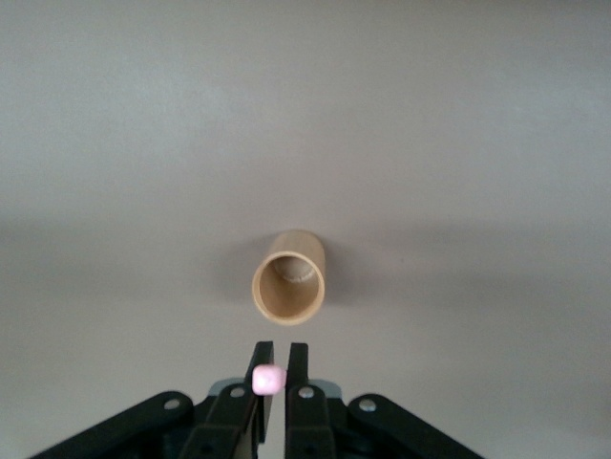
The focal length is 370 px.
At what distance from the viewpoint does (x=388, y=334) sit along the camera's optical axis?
55.4 cm

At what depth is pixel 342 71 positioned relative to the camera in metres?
0.471

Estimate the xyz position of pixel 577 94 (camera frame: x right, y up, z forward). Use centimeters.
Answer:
(34.2, 17.4, 46.5)

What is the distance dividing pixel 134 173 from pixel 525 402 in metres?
0.680

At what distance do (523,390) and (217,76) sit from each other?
0.642 metres

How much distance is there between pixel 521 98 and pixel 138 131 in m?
0.506

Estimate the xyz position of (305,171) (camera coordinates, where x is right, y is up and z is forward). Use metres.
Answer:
(-0.003, 0.080, 0.503)

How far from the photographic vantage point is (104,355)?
22.97 inches

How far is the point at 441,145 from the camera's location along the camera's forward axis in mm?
487

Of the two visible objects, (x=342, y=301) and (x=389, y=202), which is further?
(x=342, y=301)

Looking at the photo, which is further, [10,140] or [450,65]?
[10,140]

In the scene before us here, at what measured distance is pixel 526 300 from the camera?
532mm

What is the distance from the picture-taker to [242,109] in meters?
0.487

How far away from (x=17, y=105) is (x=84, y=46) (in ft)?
0.416

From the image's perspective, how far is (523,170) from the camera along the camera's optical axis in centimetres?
49.0

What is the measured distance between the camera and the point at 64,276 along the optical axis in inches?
21.83

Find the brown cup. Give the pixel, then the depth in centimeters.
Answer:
(289, 277), 53.7 centimeters

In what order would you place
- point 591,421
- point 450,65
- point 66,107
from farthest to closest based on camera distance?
point 591,421 → point 66,107 → point 450,65
